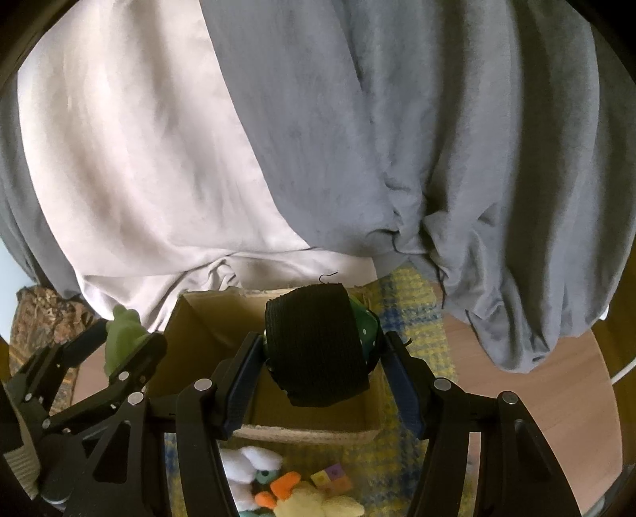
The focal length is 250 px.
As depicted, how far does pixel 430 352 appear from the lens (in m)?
0.344

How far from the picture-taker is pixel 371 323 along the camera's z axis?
103mm

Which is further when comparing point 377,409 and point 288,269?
point 288,269

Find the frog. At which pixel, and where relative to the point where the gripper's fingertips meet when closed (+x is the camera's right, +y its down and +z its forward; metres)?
(121, 338), offset (-0.127, 0.004, -0.017)

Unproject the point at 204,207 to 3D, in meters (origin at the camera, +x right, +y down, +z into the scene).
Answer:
(-0.167, -0.095, 0.313)

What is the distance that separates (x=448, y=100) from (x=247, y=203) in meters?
0.341

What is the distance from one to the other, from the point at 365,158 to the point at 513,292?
1.069 feet

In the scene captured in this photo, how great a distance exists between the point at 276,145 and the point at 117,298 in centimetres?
40.2

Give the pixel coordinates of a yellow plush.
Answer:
(318, 505)

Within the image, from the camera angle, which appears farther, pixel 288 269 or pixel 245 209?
pixel 288 269

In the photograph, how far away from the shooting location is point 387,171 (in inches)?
11.04

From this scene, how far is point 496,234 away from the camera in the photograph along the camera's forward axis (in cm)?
33.9

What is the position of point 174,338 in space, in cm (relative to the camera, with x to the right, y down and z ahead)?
(-17.7, 7.7, 25.0)

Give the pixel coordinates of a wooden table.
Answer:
[557, 390]

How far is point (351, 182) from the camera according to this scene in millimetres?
279

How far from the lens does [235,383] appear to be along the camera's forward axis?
75 millimetres

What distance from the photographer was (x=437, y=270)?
44.7 centimetres

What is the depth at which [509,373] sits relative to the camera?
29.4 centimetres

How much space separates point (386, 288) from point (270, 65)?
0.398m
